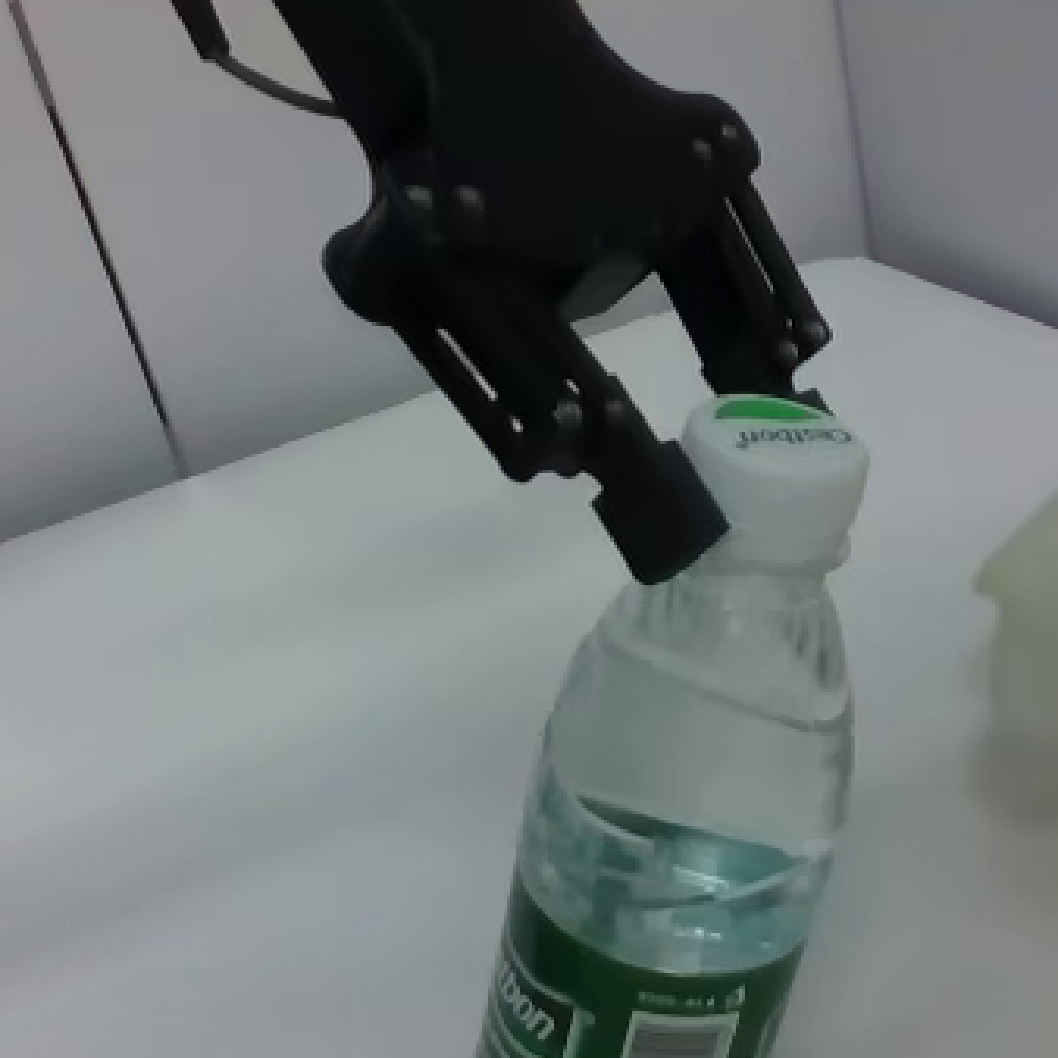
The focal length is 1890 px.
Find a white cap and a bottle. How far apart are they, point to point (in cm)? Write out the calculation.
White cap: at (780, 464), depth ≈ 33.6 cm
Bottle: at (696, 752), depth ≈ 34.5 cm
Gap in the image plane ≈ 5.4 cm
Depth gap = 34.5 - 33.6 = 0.9 cm
Distance = √(gap in the image plane² + depth gap²) = √(5.4² + 0.9²) = 5.5 cm
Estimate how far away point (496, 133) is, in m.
0.33
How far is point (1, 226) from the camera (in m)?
0.82
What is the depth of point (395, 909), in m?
0.53
